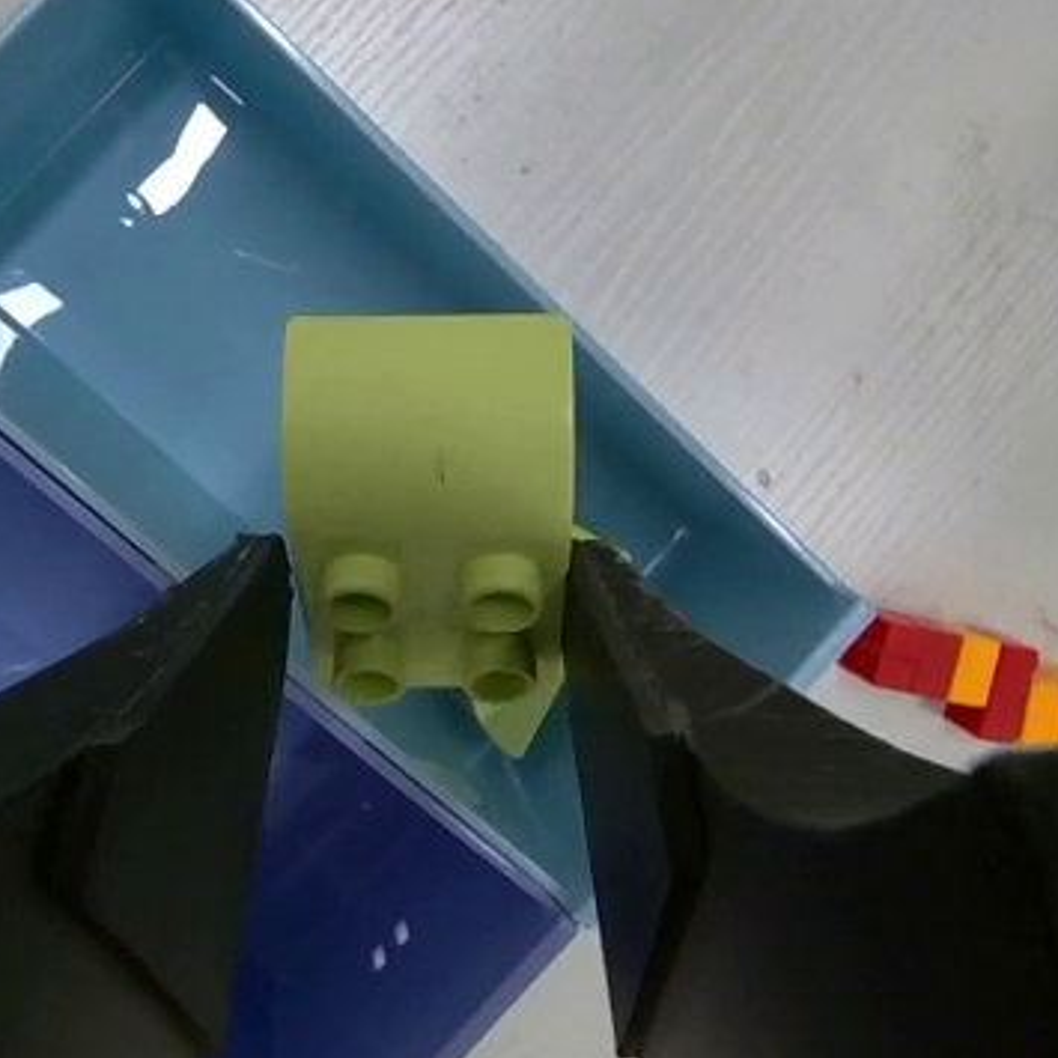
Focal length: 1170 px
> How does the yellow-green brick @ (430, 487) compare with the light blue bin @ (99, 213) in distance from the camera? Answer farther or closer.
Closer.
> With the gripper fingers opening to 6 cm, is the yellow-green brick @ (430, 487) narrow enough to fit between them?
Yes.
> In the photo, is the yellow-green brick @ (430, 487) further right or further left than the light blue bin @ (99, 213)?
Right.
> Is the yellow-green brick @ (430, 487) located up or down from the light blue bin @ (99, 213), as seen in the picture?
Down.
